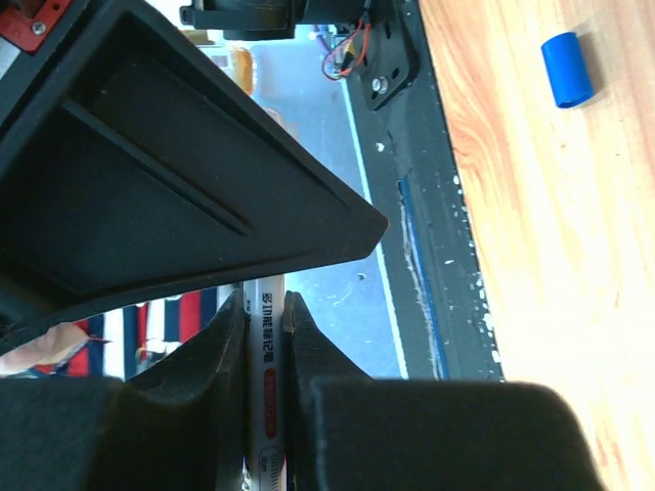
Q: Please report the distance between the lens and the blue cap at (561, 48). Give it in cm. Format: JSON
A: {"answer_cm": 20.1}
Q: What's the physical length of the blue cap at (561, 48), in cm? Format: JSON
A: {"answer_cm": 3.3}
